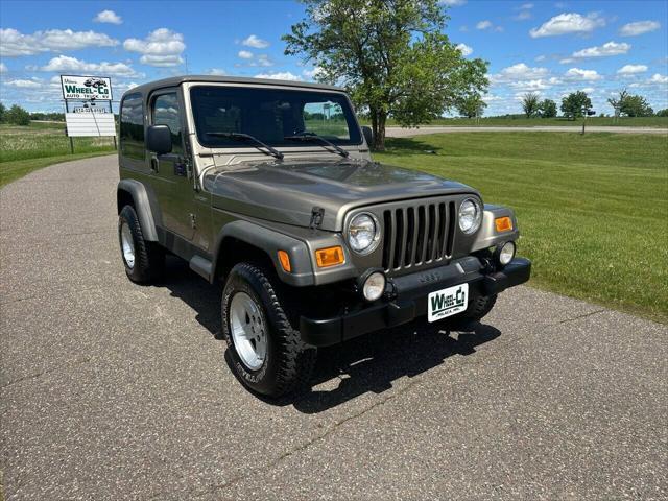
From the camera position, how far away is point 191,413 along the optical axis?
291cm

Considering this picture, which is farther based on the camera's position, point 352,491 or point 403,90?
point 403,90

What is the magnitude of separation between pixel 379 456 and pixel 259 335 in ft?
3.46

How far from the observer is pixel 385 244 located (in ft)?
9.23

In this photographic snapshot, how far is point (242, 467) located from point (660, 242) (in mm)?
7160

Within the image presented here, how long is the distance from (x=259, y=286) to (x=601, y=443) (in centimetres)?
209

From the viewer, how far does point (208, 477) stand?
2387mm

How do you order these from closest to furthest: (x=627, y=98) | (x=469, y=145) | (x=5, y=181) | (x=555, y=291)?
1. (x=555, y=291)
2. (x=5, y=181)
3. (x=469, y=145)
4. (x=627, y=98)

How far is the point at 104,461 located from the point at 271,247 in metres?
1.41

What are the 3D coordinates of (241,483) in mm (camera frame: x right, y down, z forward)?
(-450, 1138, 2344)

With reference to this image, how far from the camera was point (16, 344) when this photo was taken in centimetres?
382

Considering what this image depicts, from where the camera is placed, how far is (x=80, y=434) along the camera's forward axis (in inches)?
107

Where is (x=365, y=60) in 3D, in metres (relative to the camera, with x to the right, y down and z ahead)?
(1.89, -11.30, 28.52)

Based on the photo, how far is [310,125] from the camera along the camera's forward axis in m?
4.19

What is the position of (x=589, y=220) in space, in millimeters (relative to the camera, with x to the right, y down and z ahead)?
(4658, -543, 8773)

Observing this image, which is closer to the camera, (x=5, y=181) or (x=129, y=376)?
(x=129, y=376)

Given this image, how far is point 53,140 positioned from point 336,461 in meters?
51.8

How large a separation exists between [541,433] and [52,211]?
996 cm

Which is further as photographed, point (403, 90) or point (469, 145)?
point (469, 145)

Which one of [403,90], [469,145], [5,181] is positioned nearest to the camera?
[5,181]

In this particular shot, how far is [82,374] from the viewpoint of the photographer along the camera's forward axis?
3.38 metres

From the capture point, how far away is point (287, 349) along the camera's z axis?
9.04 feet

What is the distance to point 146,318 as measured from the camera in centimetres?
434
